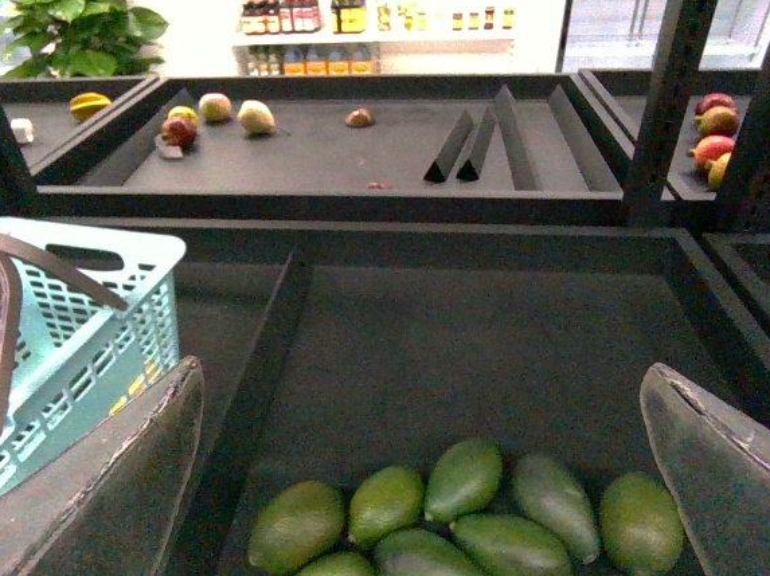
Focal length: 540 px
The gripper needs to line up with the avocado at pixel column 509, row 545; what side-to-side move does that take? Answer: 10.0 centimeters to the right.
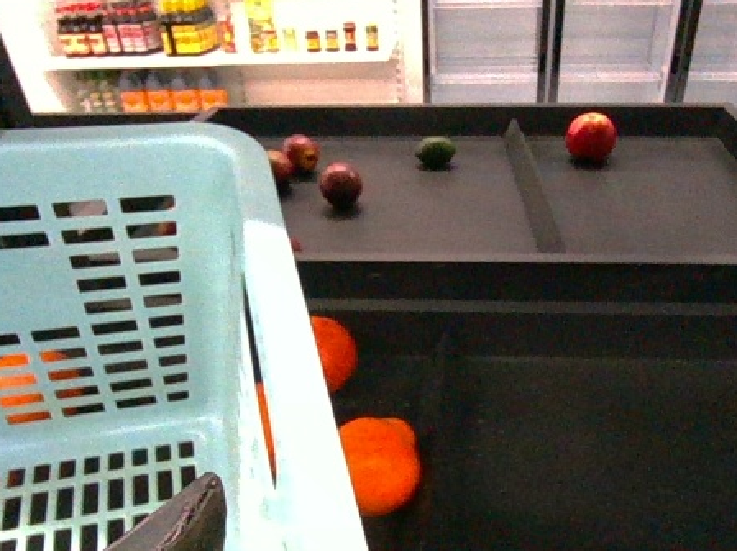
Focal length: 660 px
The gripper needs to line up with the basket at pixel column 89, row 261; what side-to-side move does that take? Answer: 19.6 centimeters to the left.
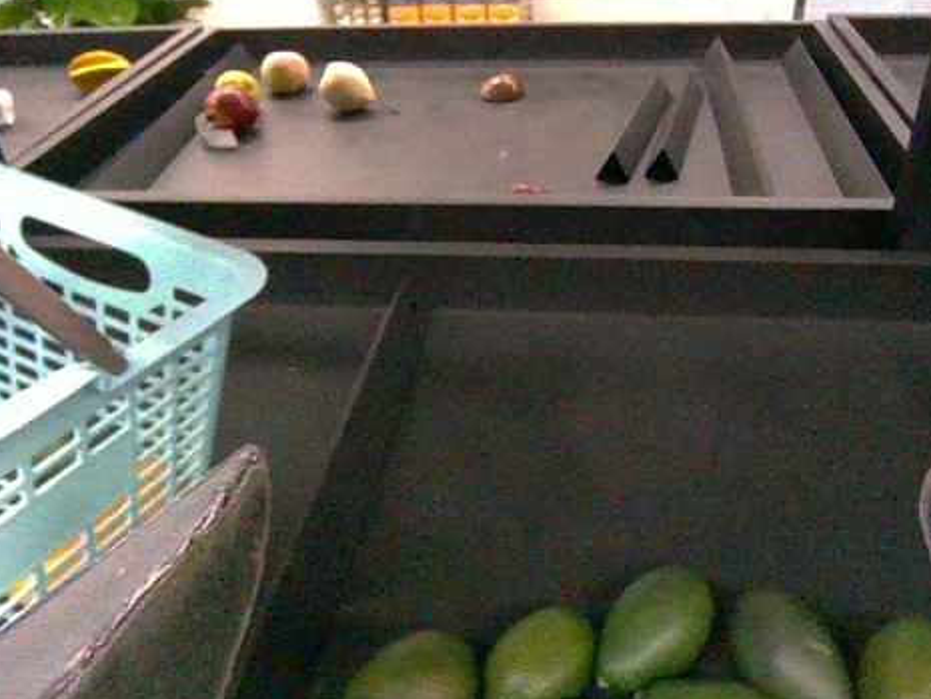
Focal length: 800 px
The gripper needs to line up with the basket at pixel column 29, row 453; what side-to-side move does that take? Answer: 21.8 centimeters to the left.
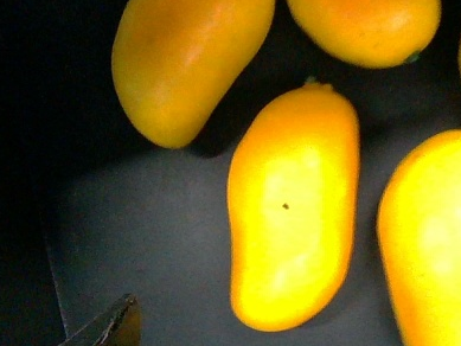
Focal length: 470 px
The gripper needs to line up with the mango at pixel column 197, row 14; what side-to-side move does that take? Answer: 5.2 centimeters to the left.
